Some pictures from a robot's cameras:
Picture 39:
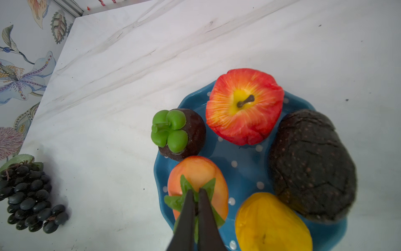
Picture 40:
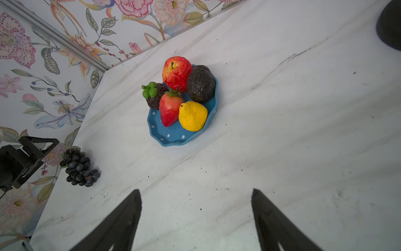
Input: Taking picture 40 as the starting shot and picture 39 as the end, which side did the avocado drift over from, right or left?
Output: left
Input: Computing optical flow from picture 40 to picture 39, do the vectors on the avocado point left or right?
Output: right
